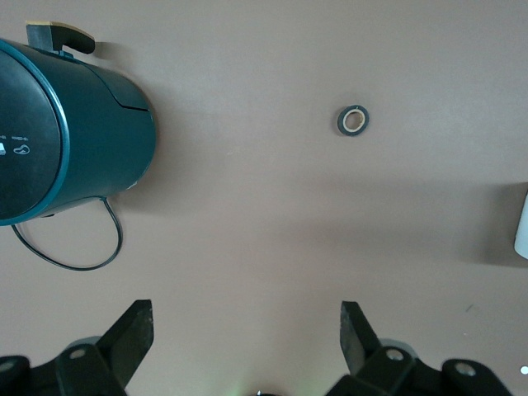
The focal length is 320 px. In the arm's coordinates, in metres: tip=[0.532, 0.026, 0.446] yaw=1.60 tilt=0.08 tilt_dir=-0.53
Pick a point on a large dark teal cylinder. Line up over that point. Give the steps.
Large dark teal cylinder: at (74, 133)
Going straight down, the gripper lands at: (270, 198)
Offset right in the picture: about -0.221 m
Offset up in the picture: about 0.113 m
Picture right, in the arm's axes = (cos(yaw), sin(yaw)) = (cos(1.60), sin(1.60)) = (-0.029, 1.000)
Picture up, in the arm's axes = (-sin(yaw), cos(yaw)) = (-1.000, -0.029)
Move = offset right * picture right + offset up * picture up = -0.221 * (-0.029, 1.000) + 0.113 * (-1.000, -0.029) = (-0.107, -0.224) m
New position = tip + move = (0.532, 0.026) + (-0.107, -0.224) = (0.425, -0.198) m
Distance to move = sqrt((-0.107)^2 + (-0.224)^2) = 0.248 m
Already lined up (within 0.02 m)? 0.248 >= 0.02, so no
